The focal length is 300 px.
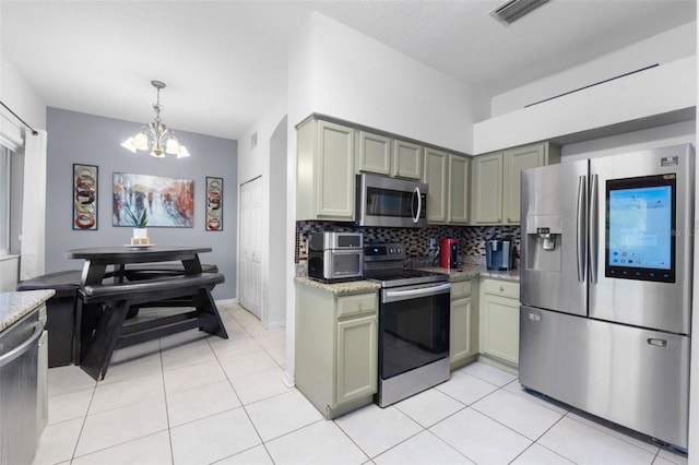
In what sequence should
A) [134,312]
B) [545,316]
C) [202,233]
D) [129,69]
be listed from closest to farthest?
[545,316] < [129,69] < [134,312] < [202,233]

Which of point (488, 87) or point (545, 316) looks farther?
point (488, 87)

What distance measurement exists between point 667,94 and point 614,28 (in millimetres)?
676

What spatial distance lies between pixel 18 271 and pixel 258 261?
8.21 feet

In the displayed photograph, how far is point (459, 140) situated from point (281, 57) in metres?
1.95

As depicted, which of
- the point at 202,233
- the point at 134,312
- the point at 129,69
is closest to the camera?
the point at 129,69

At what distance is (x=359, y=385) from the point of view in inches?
81.7

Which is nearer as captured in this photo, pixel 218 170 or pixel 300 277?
pixel 300 277

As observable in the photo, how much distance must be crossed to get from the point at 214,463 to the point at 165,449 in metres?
0.35

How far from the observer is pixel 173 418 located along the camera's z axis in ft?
6.59

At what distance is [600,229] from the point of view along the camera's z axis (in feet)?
6.41

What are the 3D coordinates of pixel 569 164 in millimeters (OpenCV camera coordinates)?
(1541, -478, 2098)

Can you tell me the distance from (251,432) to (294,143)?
207cm

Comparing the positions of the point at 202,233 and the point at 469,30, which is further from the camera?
the point at 202,233

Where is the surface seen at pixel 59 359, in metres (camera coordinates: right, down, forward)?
(-2.69, 1.18, 2.78)

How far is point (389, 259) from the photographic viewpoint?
2.77 meters

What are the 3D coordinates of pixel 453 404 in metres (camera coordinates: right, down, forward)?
(0.77, 1.26, 2.20)

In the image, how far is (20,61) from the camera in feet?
9.36

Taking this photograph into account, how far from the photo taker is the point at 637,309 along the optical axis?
71.4 inches

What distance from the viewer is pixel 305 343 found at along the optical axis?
228 cm

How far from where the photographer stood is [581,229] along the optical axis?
2012 millimetres

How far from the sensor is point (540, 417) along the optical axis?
2051 millimetres

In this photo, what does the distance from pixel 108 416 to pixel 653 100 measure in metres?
4.45
